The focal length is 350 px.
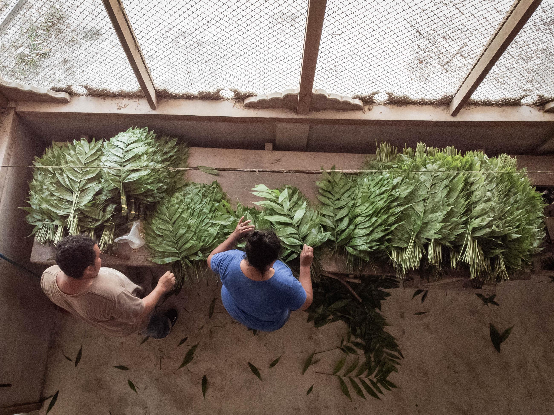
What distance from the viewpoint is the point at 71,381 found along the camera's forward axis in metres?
2.63

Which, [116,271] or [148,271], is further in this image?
[148,271]

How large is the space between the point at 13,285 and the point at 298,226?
199cm

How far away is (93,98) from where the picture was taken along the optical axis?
244 centimetres

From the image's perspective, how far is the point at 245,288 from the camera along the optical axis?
5.50 ft

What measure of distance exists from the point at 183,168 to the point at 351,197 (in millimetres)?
1148

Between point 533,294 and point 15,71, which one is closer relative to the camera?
point 15,71

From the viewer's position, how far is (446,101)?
7.97ft

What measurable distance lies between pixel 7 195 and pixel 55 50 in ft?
3.27

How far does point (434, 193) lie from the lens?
2082 millimetres

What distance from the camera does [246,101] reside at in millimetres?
2395

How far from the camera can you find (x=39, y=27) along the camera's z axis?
2.03 m

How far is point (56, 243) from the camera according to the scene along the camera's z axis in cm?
210

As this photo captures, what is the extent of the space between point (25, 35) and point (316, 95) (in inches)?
69.8

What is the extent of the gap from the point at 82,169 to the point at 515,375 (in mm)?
3445

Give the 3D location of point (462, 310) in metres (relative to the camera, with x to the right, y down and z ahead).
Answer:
(1.51, 0.83, 2.84)

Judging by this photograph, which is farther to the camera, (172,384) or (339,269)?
(172,384)

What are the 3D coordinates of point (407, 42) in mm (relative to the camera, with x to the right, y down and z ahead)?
(767, -965, 2053)

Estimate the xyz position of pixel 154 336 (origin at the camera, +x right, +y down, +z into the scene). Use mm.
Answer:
(-869, 921, 2494)

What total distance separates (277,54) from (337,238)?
117 centimetres

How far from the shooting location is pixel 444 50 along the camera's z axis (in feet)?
6.88
